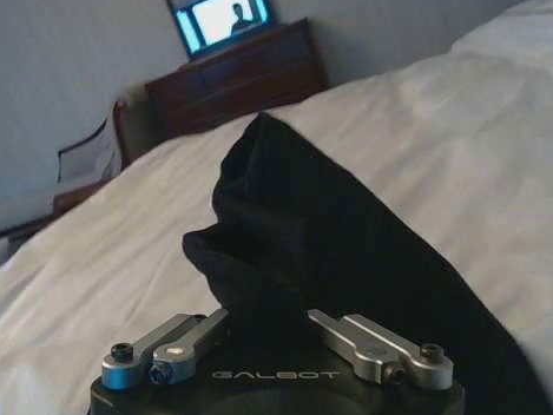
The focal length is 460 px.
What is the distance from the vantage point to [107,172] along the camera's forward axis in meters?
3.091

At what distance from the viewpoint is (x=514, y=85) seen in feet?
2.496

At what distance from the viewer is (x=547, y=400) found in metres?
0.255

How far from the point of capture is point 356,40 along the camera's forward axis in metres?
3.270

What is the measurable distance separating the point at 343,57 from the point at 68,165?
2.371 metres

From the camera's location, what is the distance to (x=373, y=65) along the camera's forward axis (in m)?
3.320

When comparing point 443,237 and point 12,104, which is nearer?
point 443,237

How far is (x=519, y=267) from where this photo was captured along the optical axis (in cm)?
37.4

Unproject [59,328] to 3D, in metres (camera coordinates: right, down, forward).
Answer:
(-0.264, 0.147, 0.543)

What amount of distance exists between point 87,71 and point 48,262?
3.200 metres

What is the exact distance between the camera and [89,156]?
144.67 inches

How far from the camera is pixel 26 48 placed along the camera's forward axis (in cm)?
351.3

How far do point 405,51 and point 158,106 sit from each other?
1746mm

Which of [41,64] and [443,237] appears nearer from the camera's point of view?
[443,237]

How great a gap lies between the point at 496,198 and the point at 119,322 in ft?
1.357

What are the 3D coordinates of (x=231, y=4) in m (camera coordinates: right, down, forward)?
(-0.320, -1.447, 3.235)

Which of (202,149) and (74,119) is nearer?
(202,149)
